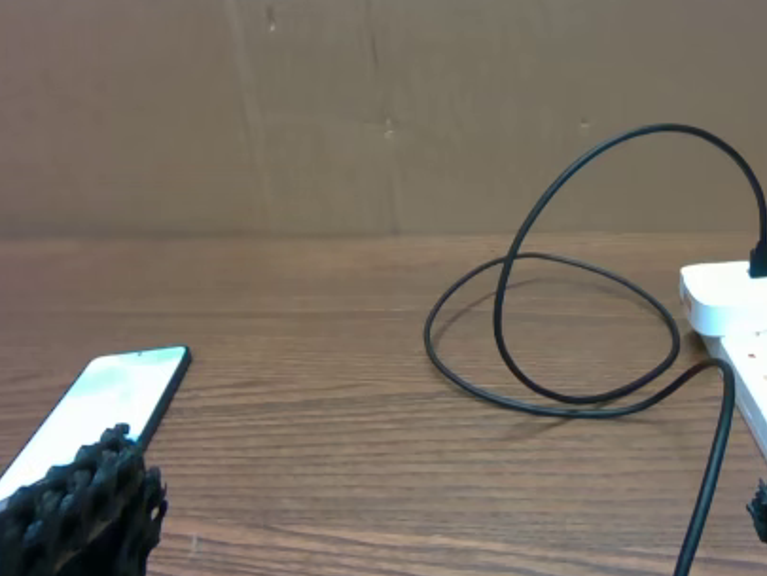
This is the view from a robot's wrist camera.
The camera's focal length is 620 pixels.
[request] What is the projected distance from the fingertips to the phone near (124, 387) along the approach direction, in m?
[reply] 0.273m.
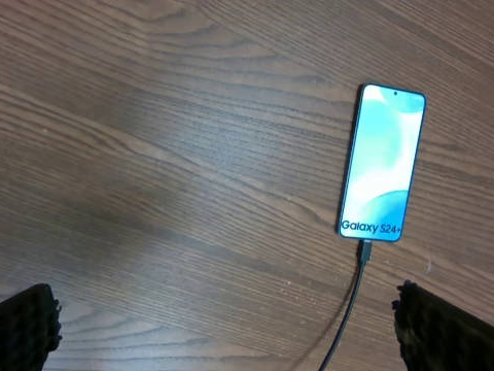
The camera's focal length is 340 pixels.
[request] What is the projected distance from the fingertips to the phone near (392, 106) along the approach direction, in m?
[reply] 0.268m.
